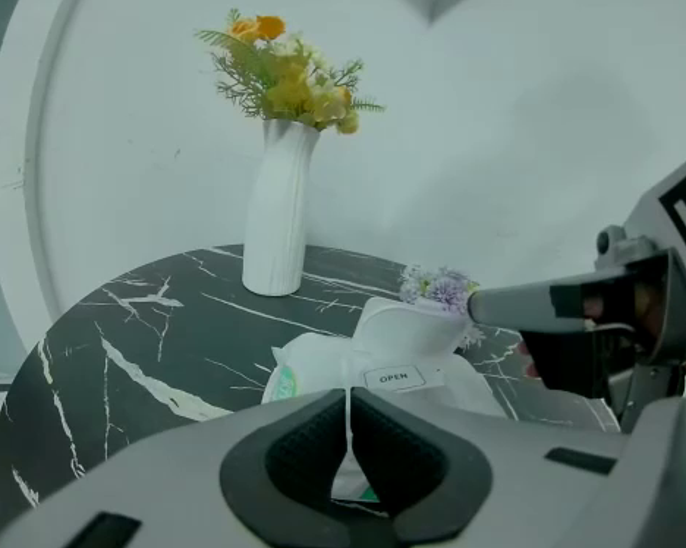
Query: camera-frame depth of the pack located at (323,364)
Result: 5.9 inches.
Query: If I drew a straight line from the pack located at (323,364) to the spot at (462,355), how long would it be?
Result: 8.9 inches.
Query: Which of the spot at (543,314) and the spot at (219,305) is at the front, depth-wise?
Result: The spot at (543,314).
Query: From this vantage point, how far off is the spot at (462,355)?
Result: 10.8 inches.
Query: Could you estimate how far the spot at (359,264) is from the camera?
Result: 22.1 inches.
